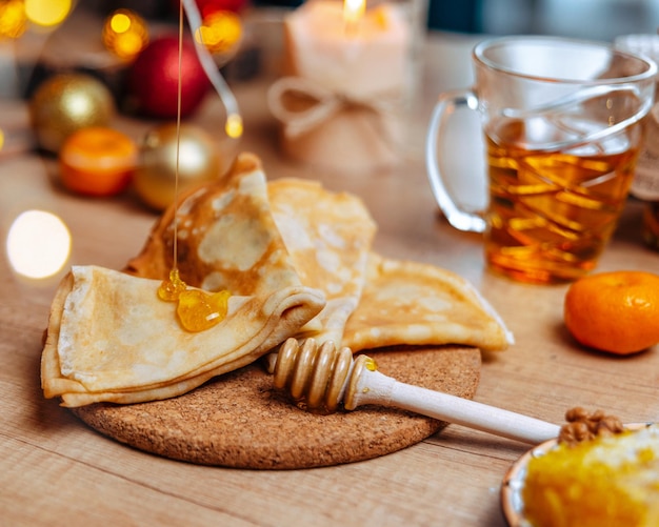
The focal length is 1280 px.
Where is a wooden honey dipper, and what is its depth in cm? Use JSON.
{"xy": [375, 387], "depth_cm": 53.2}
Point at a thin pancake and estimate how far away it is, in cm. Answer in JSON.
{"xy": [153, 340], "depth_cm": 54.8}
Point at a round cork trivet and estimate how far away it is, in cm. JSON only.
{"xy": [281, 425], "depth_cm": 52.8}
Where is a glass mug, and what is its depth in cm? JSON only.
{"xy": [547, 150], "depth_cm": 65.7}
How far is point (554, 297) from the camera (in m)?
0.68
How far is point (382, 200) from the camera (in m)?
0.82
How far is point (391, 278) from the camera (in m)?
0.64
